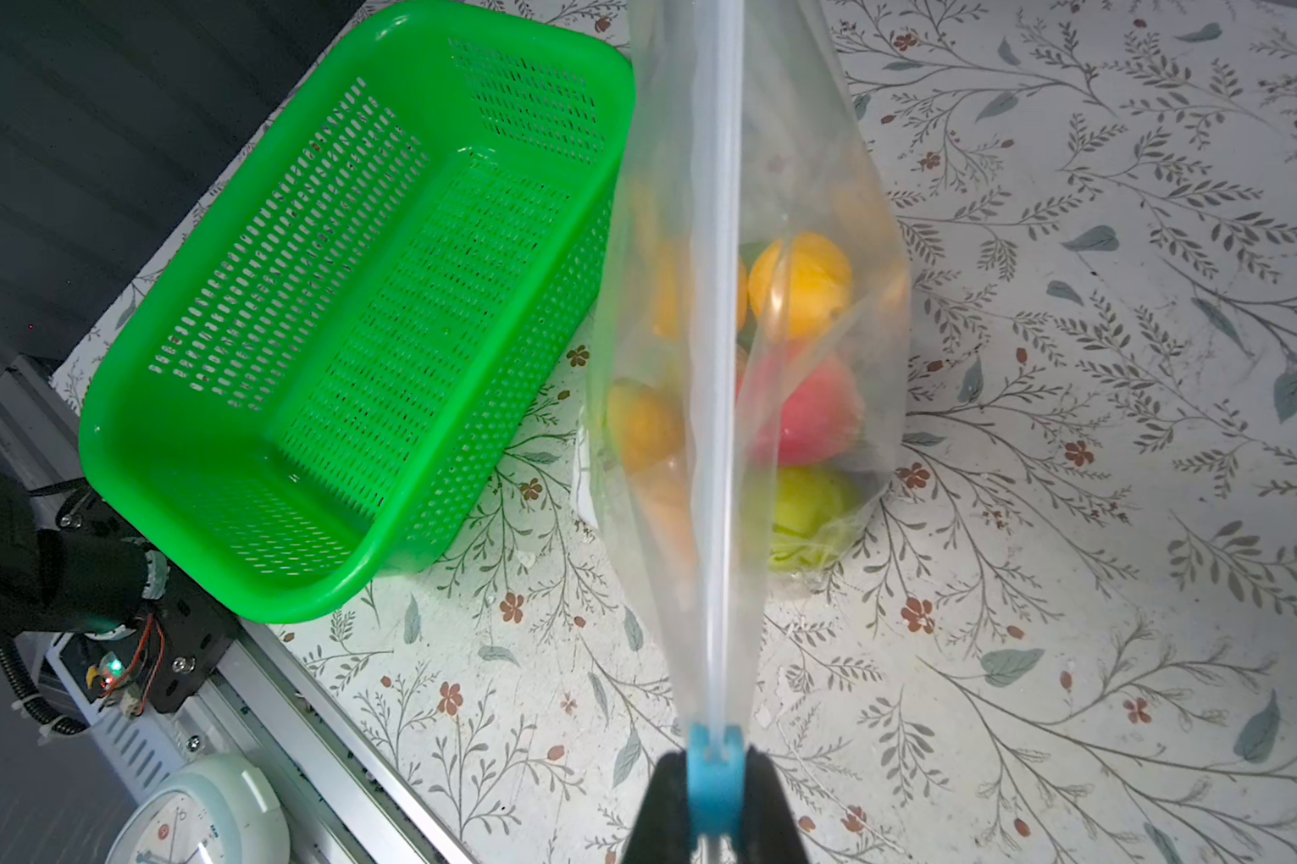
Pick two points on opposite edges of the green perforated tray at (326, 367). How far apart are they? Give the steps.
True size ~ 37.0 cm
Edges: (189, 572), (571, 33)
Size in the image = sqrt((571 - 189)**2 + (572 - 33)**2) = 661 px
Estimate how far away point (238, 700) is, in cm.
40.3
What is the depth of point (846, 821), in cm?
29.8
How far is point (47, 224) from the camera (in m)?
0.516
